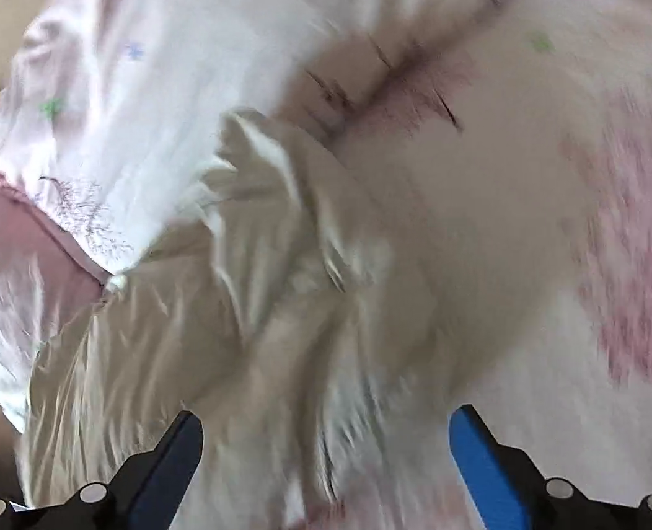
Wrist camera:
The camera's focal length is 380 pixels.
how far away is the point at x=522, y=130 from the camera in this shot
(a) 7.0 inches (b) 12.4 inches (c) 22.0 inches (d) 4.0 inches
a
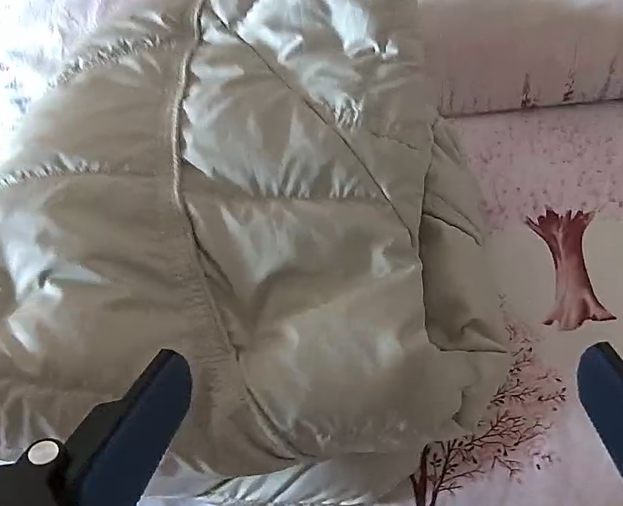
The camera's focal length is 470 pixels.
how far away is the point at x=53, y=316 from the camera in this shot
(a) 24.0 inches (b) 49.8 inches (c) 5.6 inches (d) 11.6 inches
c
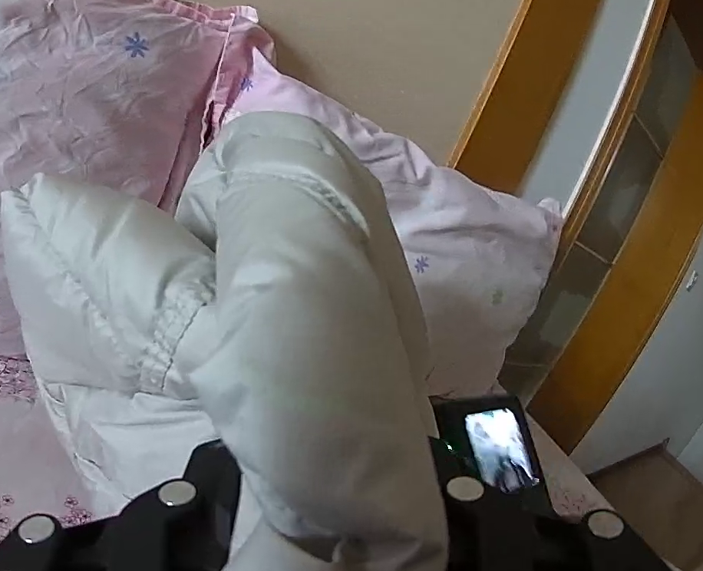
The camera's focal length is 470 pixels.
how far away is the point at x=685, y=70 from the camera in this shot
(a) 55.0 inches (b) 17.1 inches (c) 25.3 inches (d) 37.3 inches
a
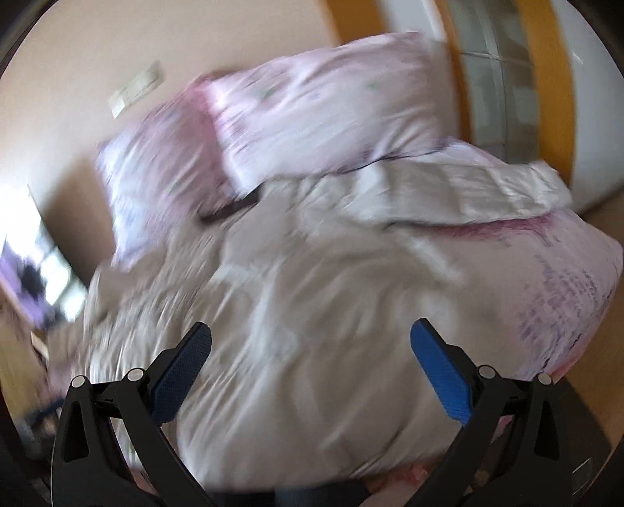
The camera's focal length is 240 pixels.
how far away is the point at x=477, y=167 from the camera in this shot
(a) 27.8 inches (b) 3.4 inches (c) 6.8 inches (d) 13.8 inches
d
